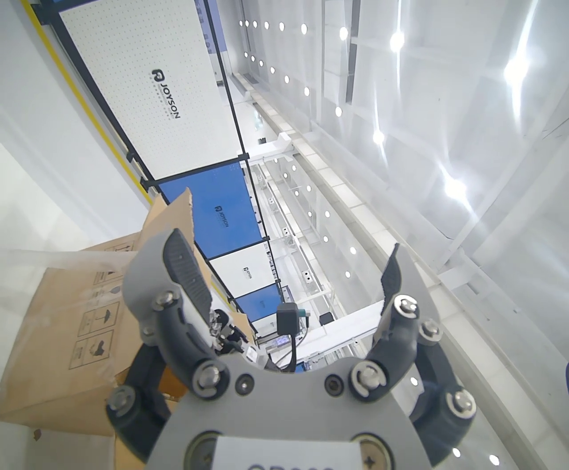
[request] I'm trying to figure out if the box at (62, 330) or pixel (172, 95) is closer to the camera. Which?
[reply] The box at (62, 330) is nearer.
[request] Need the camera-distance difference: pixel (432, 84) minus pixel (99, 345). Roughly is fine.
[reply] 3.4 metres farther.
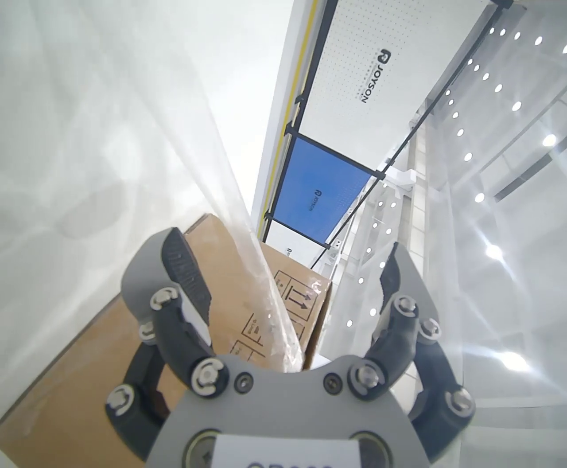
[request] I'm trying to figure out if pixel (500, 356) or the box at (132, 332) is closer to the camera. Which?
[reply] The box at (132, 332) is nearer.
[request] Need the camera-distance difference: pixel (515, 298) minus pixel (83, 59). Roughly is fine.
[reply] 3.3 metres farther.
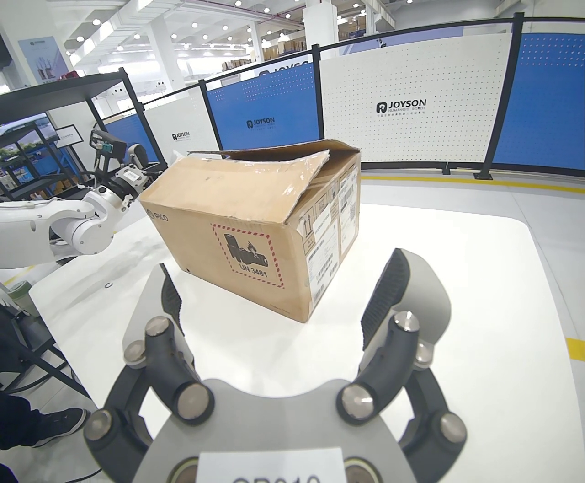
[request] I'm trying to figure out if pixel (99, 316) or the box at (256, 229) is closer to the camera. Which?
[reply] The box at (256, 229) is nearer.
